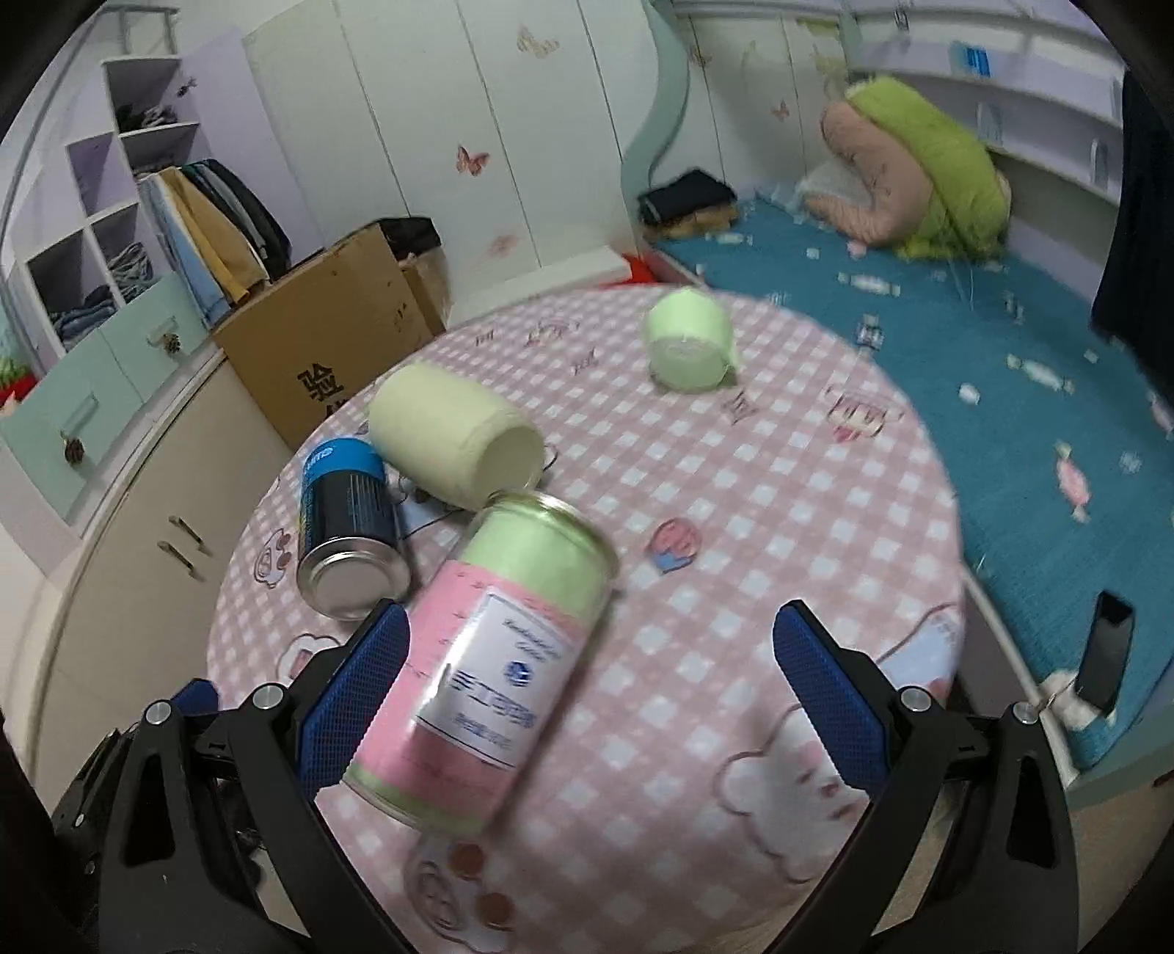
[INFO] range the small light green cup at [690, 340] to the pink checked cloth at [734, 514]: 5 inches
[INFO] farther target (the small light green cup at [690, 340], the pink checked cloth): The small light green cup
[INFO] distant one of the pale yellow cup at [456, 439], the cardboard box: The cardboard box
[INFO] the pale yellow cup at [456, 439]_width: 3 inches
